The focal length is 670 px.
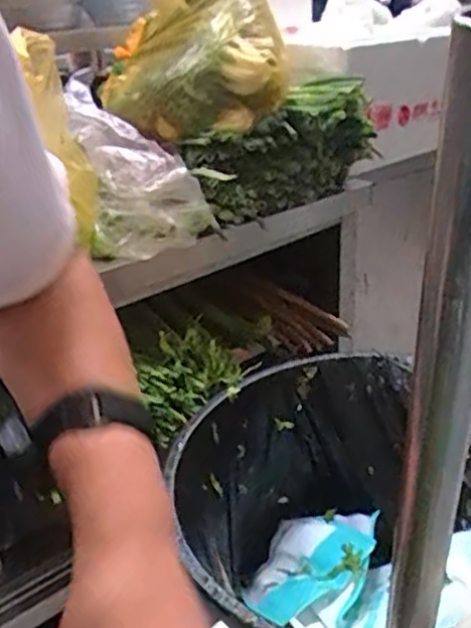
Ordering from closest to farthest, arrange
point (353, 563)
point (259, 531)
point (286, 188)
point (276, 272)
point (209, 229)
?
point (353, 563) < point (259, 531) < point (209, 229) < point (286, 188) < point (276, 272)

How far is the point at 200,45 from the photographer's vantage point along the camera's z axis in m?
1.160

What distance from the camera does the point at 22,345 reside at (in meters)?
0.394

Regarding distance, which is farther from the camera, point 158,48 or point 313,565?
point 158,48

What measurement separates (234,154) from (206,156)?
0.053 meters

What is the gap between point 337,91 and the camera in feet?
4.433

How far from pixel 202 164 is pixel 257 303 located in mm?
410

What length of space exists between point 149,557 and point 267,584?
634mm

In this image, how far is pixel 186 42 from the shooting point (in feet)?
3.946

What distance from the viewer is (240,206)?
4.234 feet

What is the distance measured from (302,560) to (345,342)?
68.1 centimetres

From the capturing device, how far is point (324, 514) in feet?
3.171

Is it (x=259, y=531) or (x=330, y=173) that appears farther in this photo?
(x=330, y=173)

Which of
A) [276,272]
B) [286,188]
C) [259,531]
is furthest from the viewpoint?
[276,272]

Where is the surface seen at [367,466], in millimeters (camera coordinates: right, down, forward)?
(186, 214, 930)

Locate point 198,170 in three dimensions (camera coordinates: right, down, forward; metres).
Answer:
(-0.064, -0.252, 1.194)

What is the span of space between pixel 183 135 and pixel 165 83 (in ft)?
0.305

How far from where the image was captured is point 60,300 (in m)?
0.405

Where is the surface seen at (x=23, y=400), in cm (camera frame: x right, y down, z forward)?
(-12.5, 5.1, 40.2)

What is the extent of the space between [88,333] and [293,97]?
1054 millimetres

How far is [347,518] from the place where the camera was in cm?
95.8

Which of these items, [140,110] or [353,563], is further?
[140,110]

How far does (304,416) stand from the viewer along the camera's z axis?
96.4 centimetres
